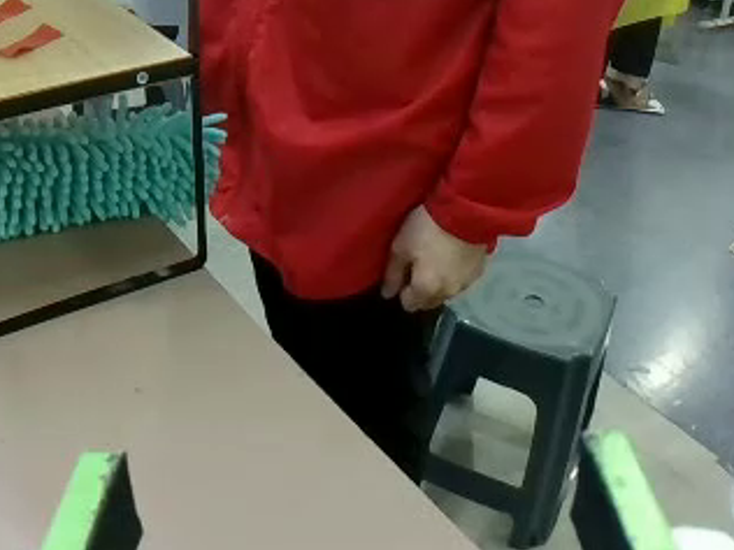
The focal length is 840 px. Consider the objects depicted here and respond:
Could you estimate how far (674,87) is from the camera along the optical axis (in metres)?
3.379

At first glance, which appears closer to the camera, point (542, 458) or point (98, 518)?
point (98, 518)

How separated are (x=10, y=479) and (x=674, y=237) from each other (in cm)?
223.5

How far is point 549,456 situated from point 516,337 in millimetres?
219

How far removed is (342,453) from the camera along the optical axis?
465mm

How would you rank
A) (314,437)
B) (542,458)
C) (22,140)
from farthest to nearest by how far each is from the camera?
(542,458)
(22,140)
(314,437)

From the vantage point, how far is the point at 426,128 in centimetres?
64.6

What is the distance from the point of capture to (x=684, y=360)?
190.7 cm

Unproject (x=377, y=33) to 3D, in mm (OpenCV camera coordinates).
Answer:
(9, -181, 610)

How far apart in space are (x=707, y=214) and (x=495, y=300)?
1.438m

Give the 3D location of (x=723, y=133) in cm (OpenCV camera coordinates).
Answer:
(138.6, -53.1, 301.3)

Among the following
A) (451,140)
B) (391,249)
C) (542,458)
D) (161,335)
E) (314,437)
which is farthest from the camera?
(542,458)

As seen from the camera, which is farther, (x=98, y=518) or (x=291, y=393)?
(x=291, y=393)

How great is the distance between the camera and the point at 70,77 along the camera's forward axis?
0.463 m

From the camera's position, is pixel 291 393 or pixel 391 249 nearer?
pixel 291 393

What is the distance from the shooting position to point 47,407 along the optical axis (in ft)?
1.533

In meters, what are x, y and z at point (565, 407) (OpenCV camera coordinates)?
(0.312, 0.209, 1.281)

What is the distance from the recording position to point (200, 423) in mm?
473

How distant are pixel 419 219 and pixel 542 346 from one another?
0.635 m

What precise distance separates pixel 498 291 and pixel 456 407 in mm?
363

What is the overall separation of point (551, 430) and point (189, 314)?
2.909 feet

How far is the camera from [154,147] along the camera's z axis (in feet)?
2.099

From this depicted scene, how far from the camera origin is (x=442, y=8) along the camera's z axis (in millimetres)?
596
